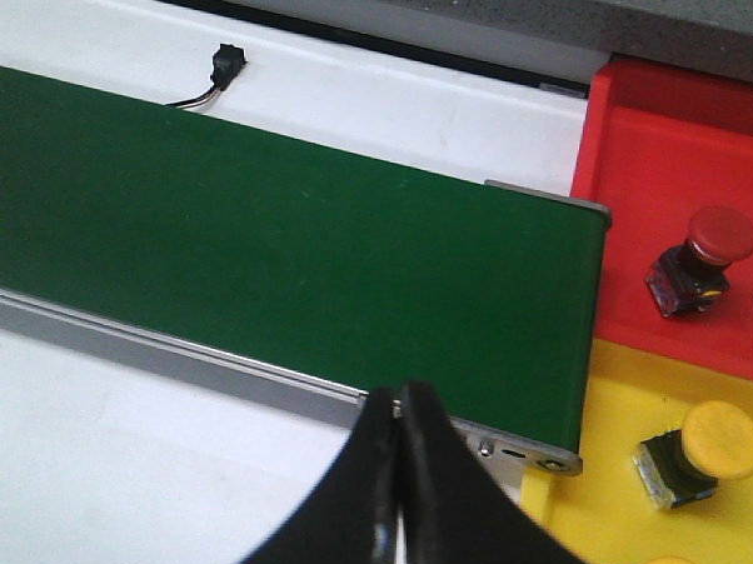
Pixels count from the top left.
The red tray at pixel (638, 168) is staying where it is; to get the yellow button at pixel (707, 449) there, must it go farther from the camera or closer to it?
farther
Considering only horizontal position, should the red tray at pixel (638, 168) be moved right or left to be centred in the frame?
left
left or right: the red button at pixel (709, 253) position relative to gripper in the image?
right
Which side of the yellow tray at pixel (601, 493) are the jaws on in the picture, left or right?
left
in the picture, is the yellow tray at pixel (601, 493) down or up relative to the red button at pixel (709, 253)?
down
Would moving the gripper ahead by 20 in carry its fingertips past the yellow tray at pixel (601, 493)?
yep
